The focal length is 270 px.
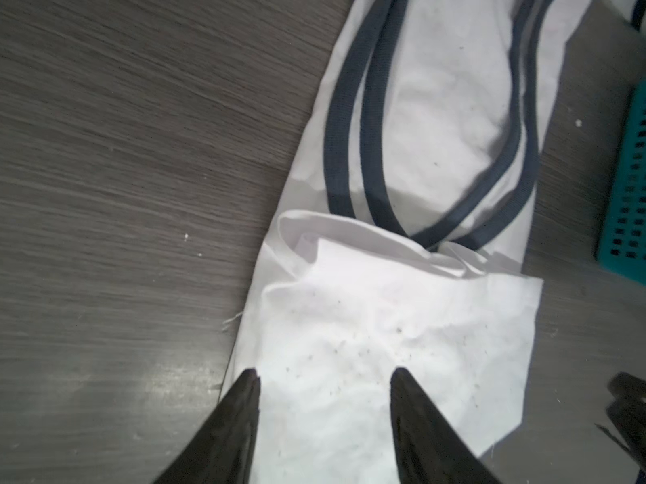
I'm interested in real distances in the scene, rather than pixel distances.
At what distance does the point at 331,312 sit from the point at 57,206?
0.511ft

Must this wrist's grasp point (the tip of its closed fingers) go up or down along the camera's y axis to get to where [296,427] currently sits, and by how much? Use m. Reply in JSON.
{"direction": "down", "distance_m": 0.066}

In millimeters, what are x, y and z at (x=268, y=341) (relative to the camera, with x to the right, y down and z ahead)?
(-34, 57, 168)

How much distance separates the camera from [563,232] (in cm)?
28.7

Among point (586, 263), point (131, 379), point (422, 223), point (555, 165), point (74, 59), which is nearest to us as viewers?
point (74, 59)

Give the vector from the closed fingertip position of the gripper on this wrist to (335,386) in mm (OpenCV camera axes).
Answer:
(10, 42, 88)

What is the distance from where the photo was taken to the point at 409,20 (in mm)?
184

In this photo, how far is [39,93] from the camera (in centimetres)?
12.4

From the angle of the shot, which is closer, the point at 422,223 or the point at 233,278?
the point at 233,278

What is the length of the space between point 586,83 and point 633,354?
36.1cm

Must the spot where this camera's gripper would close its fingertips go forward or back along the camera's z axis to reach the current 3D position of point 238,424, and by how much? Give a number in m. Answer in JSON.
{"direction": "back", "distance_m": 0.022}

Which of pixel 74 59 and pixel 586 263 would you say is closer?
pixel 74 59

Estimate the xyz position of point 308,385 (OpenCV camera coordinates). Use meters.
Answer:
(-0.009, 0.087, 0.179)

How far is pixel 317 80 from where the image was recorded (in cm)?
16.9

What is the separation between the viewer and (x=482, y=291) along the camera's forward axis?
21.6 cm

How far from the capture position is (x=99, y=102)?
13.3 cm

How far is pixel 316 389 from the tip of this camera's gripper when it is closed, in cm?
9.5

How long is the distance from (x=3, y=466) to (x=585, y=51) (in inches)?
20.44

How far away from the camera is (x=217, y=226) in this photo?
6.39 inches

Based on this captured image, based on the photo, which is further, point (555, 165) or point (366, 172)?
point (555, 165)

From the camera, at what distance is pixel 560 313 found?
0.307 metres

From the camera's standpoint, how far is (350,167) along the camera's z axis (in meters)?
0.183

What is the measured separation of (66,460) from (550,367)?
0.434m

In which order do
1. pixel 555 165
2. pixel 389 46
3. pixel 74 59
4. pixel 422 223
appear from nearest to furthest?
pixel 74 59 → pixel 389 46 → pixel 422 223 → pixel 555 165

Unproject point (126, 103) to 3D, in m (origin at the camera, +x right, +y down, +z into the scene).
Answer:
(-0.102, -0.067, 0.137)

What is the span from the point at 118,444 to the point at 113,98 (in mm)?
183

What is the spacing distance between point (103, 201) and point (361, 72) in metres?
0.169
